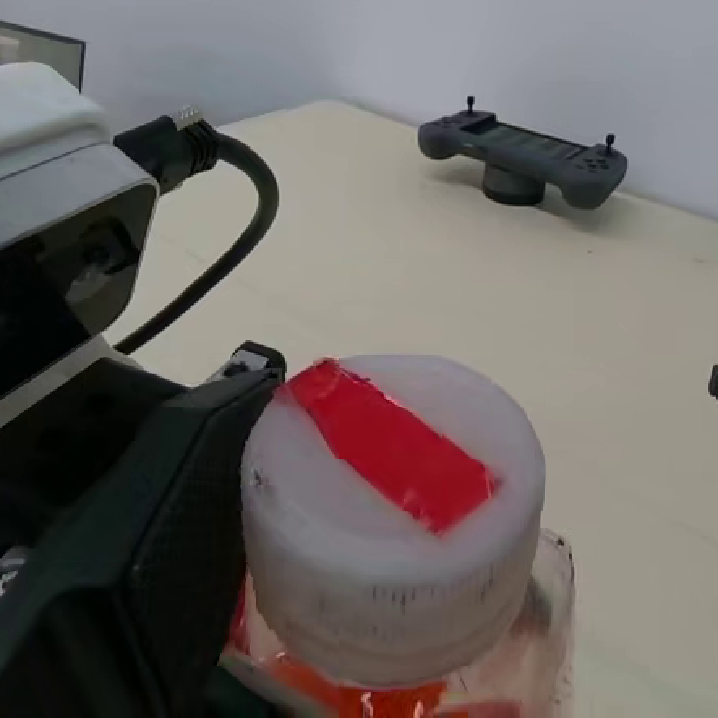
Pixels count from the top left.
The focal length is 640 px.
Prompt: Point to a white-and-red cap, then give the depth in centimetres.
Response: [393, 488], 8.0 cm

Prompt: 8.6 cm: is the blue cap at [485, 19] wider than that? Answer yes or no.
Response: I can't find the blue cap in this picture.

